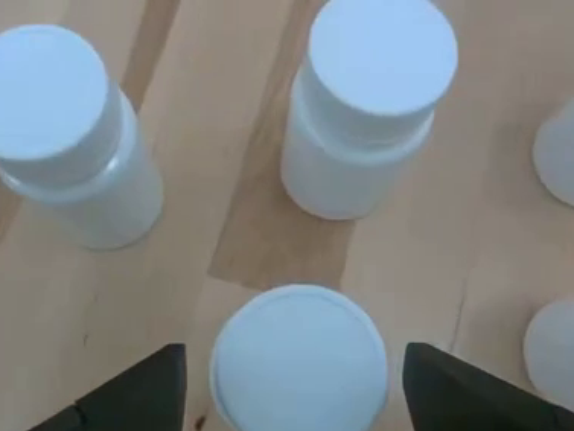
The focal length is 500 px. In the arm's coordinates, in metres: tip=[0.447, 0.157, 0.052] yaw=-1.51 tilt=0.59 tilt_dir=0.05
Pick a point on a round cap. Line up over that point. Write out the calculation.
Round cap: pixel (300, 355)
Where the gripper would land: (297, 360)
Offset right in the image: about 0.000 m
Offset up in the image: about 0.000 m
Image right, in the arm's axes = (cos(yaw), sin(yaw)) = (cos(-1.51), sin(-1.51)) = (0.061, -0.998)
Image up, in the arm's axes = (-sin(yaw), cos(yaw)) = (0.998, 0.061)
Move = offset right * image right + offset up * image up = 0.000 * (0.061, -0.998) + 0.000 * (0.998, 0.061) = (0.000, 0.000) m
New position = tip + move = (0.447, 0.157) + (0.000, 0.000) = (0.447, 0.157) m
Length of the move = sqrt(0.000^2 + 0.000^2) = 0.000 m
Lined up before the move (within 0.02 m)? 0.000 < 0.02, so yes
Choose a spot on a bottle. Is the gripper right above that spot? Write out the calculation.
Bottle: pixel (46, 114)
Where the gripper would land: (297, 360)
Offset right in the image: about -0.057 m
Offset up in the image: about 0.054 m
Image right, in the arm's axes = (cos(yaw), sin(yaw)) = (cos(-1.51), sin(-1.51)) = (0.061, -0.998)
Image up, in the arm's axes = (-sin(yaw), cos(yaw)) = (0.998, 0.061)
Move = offset right * image right + offset up * image up = -0.057 * (0.061, -0.998) + 0.054 * (0.998, 0.061) = (0.050, 0.060) m
New position = tip + move = (0.447, 0.157) + (0.050, 0.060) = (0.497, 0.217) m
Length of the move = sqrt(0.050^2 + 0.060^2) = 0.078 m
Lined up (within 0.02 m)? 0.078 >= 0.02, so no
